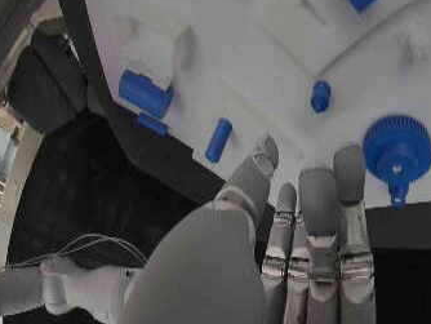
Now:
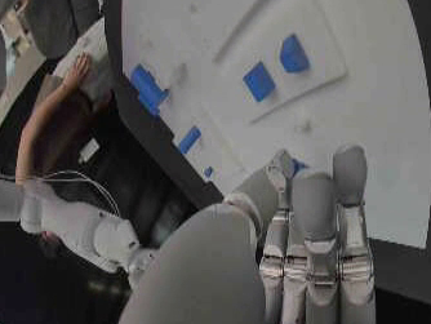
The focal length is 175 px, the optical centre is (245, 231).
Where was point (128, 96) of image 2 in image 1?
[128, 125]
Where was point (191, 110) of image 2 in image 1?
[211, 98]
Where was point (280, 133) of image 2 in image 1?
[368, 77]
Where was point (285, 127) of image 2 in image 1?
[377, 63]
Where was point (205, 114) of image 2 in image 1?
[235, 93]
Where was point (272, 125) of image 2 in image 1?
[355, 67]
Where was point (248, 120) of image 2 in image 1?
[313, 71]
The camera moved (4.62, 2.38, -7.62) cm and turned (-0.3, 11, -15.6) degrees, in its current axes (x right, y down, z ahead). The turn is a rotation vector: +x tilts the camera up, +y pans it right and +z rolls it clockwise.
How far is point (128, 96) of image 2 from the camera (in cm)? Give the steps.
Same point in image 1: (128, 125)
Lens distortion: too large to triangulate
Depth by eye ≈ 34.5 cm
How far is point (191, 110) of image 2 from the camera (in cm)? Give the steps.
Same point in image 1: (211, 98)
Lens distortion: too large to triangulate
Depth by eye ≈ 23.3 cm
